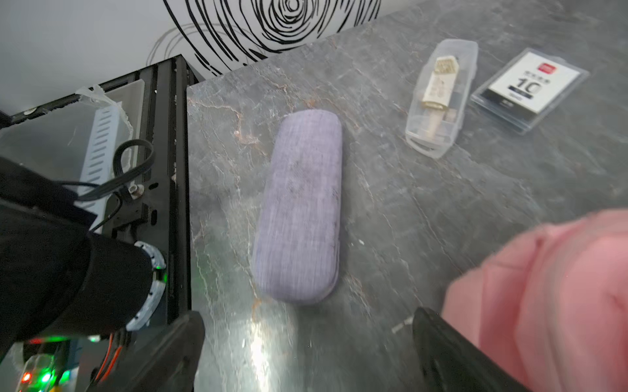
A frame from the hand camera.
6 in: is the lilac fabric case wider than that? Format: JSON
Answer:
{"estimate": false}
How much does the lilac fabric case measure along its longest side? (in inches) No need to be exact. Format: JSON
Answer:
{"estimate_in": 6}
Which sits in front relative to the camera, the lilac fabric case or the pink bag? Format: JSON
Answer:
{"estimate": "pink bag"}
In the actual world, the pink bag at (560, 289) is how far from the lilac fabric case at (298, 207)? (in inches) No need to be exact. Format: JSON
Answer:
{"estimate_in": 5}
